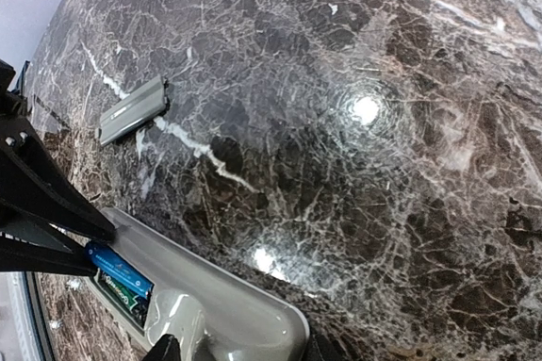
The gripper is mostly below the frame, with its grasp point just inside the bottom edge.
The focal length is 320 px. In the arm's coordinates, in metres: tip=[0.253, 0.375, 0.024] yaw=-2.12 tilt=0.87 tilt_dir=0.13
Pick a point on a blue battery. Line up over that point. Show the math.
Blue battery: pixel (102, 255)
Where the gripper would land: (243, 350)
Gap right in the picture ~ -0.075 m
Gap up in the picture ~ 0.028 m
Picture right, in the arm's axes = (cos(yaw), sin(yaw)) = (cos(-2.12), sin(-2.12)) = (-0.522, -0.853)
Picture up, in the arm's axes = (-sin(yaw), cos(yaw)) = (0.853, -0.522)
Move = gap right * picture right + gap up * picture up = -0.075 * (-0.522, -0.853) + 0.028 * (0.853, -0.522) = (0.063, 0.049) m
Target = tip + move = (0.253, 0.375) + (0.063, 0.049) = (0.316, 0.424) m
Distance to move = sqrt(0.063**2 + 0.049**2) = 0.080 m
Lined up already (within 0.02 m)? 0.080 >= 0.02, so no
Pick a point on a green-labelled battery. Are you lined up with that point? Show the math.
Green-labelled battery: pixel (135, 303)
Where the gripper would land: (243, 350)
Gap right in the picture ~ -0.053 m
Gap up in the picture ~ 0.008 m
Picture right, in the arm's axes = (cos(yaw), sin(yaw)) = (cos(-2.12), sin(-2.12)) = (-0.522, -0.853)
Picture up, in the arm's axes = (-sin(yaw), cos(yaw)) = (0.853, -0.522)
Move = gap right * picture right + gap up * picture up = -0.053 * (-0.522, -0.853) + 0.008 * (0.853, -0.522) = (0.034, 0.041) m
Target = tip + move = (0.253, 0.375) + (0.034, 0.041) = (0.287, 0.416) m
Distance to move = sqrt(0.034**2 + 0.041**2) = 0.053 m
Lined up (within 0.02 m)? 0.053 >= 0.02, so no
